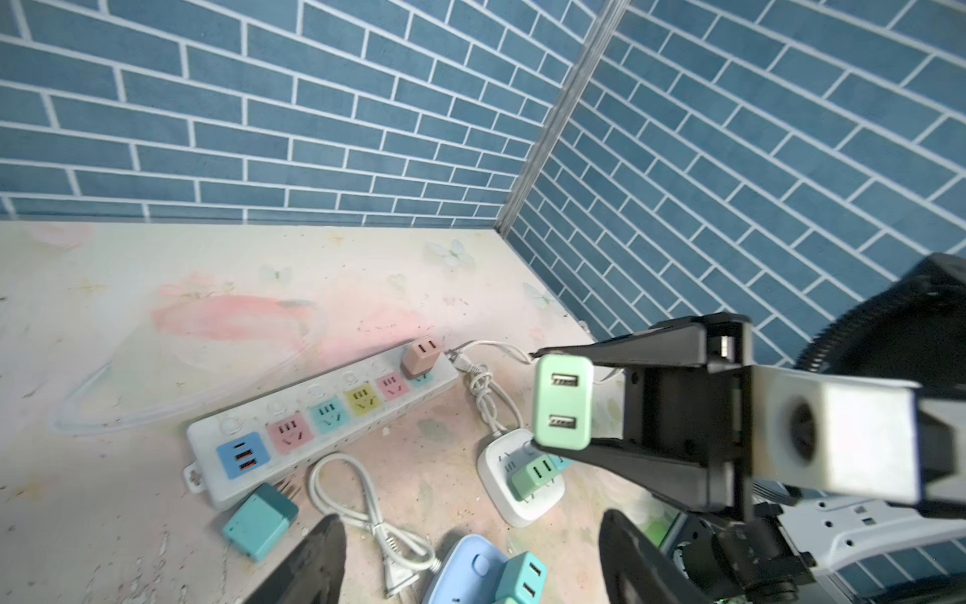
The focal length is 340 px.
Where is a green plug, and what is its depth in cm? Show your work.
Pixel: (565, 374)
Opposite edges: (534, 400), (591, 403)
Size in the image = √((591 - 534)² + (403 - 400)²) = 57 px
Real size ≈ 2.6 cm
Distance from the camera = focal length · real size / size in the image = 340 · 2.6 / 57 = 15.5 cm
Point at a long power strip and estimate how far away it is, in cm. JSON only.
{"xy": [253, 443], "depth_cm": 32.3}
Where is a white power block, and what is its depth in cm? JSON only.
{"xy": [511, 451], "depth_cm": 44.0}
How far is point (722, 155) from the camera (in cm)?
61.6
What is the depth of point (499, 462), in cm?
42.4
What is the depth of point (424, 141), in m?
0.670
